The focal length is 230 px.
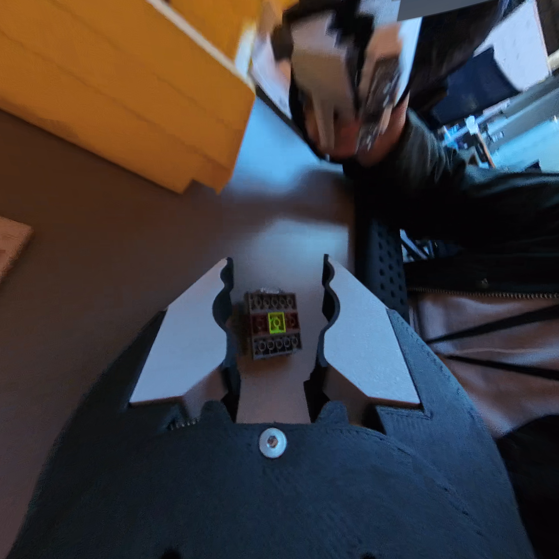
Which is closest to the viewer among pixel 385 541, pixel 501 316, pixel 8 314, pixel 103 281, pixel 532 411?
pixel 385 541

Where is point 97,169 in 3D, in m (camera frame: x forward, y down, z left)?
(0.147, -0.069, 0.114)

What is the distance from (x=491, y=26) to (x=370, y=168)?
852mm

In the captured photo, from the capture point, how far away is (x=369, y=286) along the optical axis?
28.1cm

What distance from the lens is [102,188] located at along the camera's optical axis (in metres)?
0.146

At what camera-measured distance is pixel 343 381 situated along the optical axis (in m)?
0.067

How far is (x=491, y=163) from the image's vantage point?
12.987ft

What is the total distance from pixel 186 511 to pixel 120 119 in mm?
162

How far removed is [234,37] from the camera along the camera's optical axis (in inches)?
8.96

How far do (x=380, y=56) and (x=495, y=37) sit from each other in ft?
13.327

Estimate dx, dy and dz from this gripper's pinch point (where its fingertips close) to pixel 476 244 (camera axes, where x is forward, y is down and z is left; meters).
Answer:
(0.219, -0.042, -0.313)

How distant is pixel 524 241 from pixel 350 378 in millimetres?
391

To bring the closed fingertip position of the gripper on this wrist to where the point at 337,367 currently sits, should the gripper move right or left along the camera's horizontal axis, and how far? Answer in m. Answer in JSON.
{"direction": "right", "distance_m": 0.018}

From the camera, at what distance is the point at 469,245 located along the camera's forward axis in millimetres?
382

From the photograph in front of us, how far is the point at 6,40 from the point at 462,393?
20.4 cm

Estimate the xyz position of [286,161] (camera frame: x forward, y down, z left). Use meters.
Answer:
(0.280, -0.141, -0.008)

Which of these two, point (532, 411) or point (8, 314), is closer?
point (8, 314)

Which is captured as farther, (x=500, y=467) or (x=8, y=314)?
(x=8, y=314)

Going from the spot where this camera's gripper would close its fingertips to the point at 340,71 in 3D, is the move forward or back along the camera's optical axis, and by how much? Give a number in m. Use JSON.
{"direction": "back", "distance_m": 0.047}

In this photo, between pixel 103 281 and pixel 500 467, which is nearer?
pixel 500 467

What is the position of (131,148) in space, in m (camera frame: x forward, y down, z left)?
(0.140, -0.078, 0.088)

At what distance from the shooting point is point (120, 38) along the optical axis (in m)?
0.088

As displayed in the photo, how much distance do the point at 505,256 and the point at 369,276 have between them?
19.4 centimetres

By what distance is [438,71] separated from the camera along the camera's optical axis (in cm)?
77.6

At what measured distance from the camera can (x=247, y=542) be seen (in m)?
0.038

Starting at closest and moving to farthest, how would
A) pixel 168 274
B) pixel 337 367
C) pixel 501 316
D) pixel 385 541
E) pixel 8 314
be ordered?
pixel 385 541 < pixel 337 367 < pixel 8 314 < pixel 168 274 < pixel 501 316

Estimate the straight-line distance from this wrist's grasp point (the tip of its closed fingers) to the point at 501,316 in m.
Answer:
0.320
